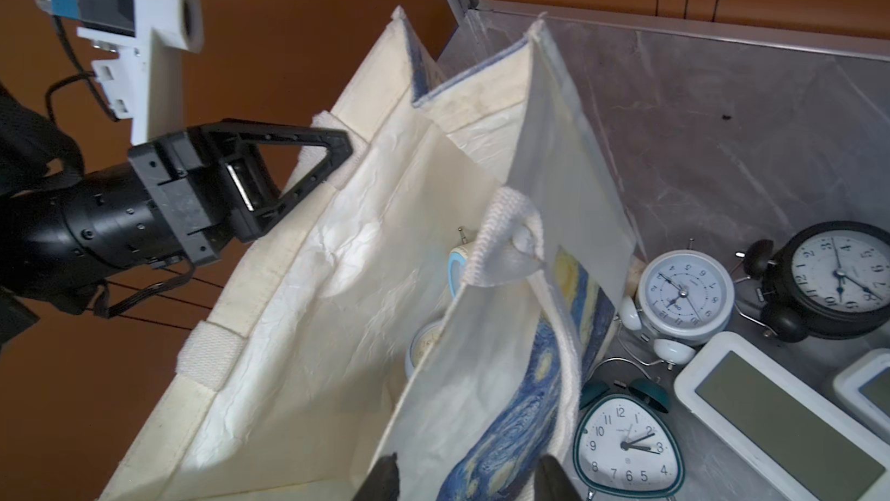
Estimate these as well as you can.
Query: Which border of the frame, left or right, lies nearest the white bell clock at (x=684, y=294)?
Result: right
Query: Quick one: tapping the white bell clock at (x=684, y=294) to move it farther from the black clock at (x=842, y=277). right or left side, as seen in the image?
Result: right
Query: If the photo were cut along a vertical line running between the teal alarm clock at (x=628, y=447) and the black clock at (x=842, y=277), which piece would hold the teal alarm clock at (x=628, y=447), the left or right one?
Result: left
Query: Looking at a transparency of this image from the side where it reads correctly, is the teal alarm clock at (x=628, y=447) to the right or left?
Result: right
